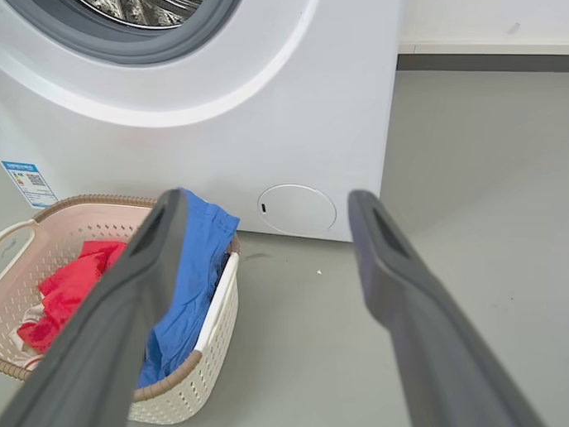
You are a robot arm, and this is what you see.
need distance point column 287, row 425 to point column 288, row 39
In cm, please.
43.5 cm.
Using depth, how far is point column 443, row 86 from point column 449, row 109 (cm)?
9.6 cm.
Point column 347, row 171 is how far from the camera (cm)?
52.3 cm.
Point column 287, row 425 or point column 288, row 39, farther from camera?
Point column 287, row 425.
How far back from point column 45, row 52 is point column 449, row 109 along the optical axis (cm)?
41.0 cm.
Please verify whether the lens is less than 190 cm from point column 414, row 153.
Yes.
